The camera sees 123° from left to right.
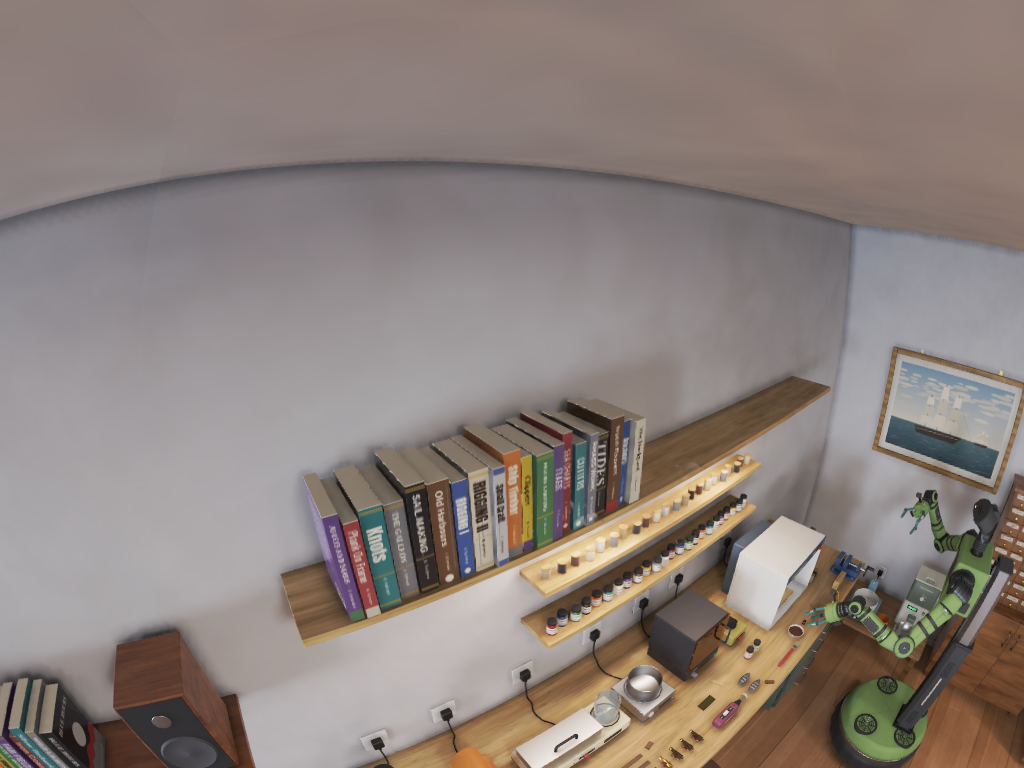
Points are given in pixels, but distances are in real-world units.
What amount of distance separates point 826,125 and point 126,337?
1.053 metres

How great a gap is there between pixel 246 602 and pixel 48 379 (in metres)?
0.599

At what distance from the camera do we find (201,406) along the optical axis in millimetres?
710

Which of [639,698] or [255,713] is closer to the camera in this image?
[255,713]

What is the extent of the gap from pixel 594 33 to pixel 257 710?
56.02 inches

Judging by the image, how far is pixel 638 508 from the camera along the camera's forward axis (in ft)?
4.926

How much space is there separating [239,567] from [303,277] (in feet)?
1.941

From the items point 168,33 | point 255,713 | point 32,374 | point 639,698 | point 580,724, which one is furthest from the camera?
point 639,698

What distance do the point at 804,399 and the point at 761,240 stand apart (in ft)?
2.213

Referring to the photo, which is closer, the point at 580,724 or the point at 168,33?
the point at 168,33

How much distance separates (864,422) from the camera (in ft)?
7.778

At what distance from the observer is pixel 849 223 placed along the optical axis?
2.162 m

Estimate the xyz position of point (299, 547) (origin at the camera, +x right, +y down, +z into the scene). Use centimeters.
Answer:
(-43.9, 33.8, 87.6)

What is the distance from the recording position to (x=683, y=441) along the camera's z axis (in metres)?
1.417

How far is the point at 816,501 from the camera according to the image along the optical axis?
2730 millimetres

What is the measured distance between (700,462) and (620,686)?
83.9 centimetres

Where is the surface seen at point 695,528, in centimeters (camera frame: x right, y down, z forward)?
(71.0, 55.9, 168.9)

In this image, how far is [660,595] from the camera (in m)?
1.791

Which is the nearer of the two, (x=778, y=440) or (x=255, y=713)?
(x=255, y=713)

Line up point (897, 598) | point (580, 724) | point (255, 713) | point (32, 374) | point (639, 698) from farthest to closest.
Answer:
1. point (897, 598)
2. point (639, 698)
3. point (580, 724)
4. point (255, 713)
5. point (32, 374)

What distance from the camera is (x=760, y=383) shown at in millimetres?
1810

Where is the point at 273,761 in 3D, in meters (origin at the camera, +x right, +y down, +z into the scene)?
(-0.683, 1.082, 0.936)

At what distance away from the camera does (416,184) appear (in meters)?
0.835
